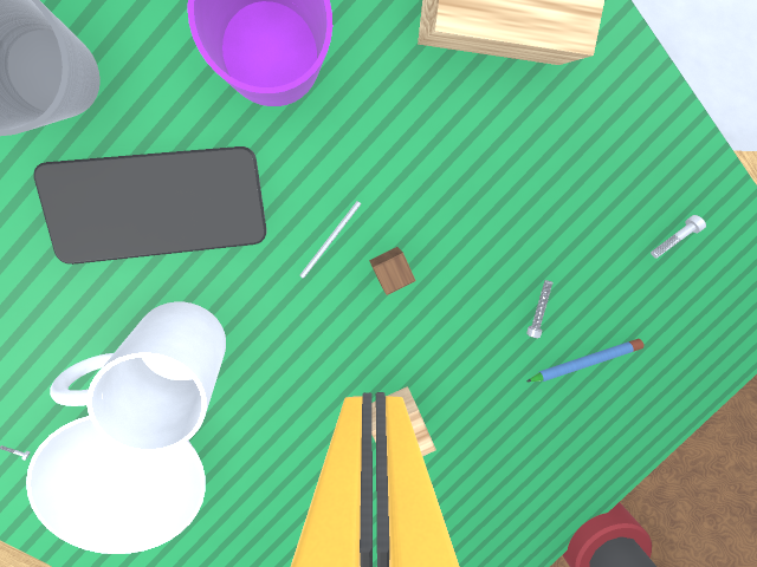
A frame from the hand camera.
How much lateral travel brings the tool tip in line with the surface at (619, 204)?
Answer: Right 21.8 cm.
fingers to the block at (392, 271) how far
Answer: 27.8 cm.
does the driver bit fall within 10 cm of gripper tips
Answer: No.
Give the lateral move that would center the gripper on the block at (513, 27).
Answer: Right 9.6 cm.
